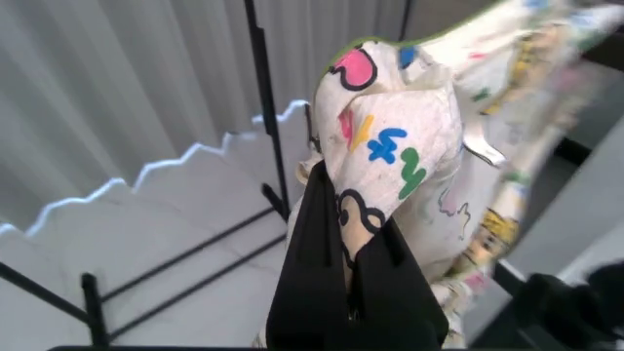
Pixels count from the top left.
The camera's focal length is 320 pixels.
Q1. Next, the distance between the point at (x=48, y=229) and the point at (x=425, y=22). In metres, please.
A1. Around 1.868 metres.

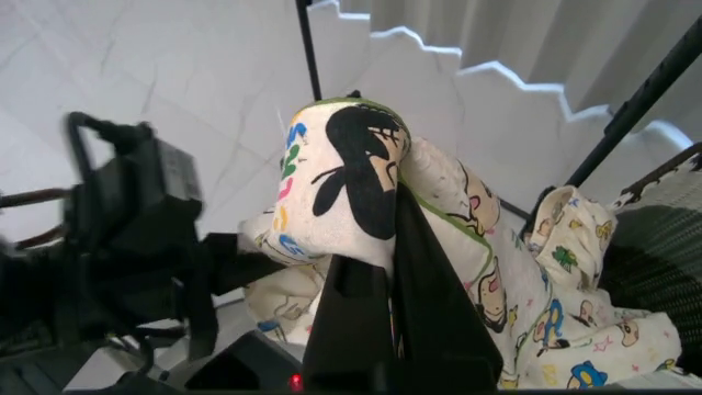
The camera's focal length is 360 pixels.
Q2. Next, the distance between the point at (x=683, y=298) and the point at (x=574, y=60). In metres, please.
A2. Around 0.759 metres.

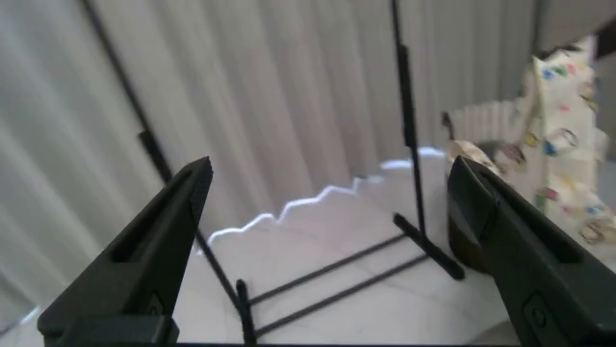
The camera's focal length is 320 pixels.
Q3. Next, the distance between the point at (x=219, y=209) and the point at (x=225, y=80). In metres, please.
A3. Around 0.627 metres.

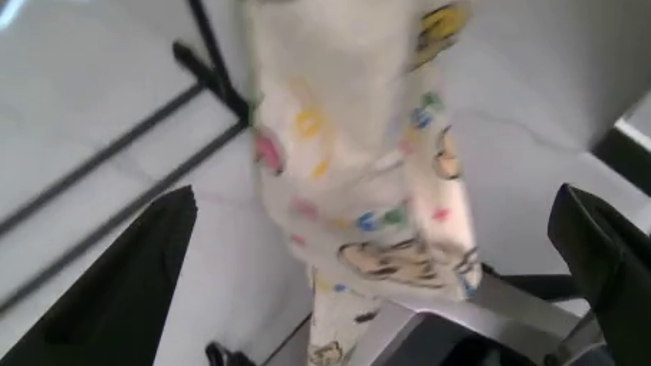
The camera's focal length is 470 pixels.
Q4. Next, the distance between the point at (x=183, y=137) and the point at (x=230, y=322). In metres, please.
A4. Around 0.399 metres.

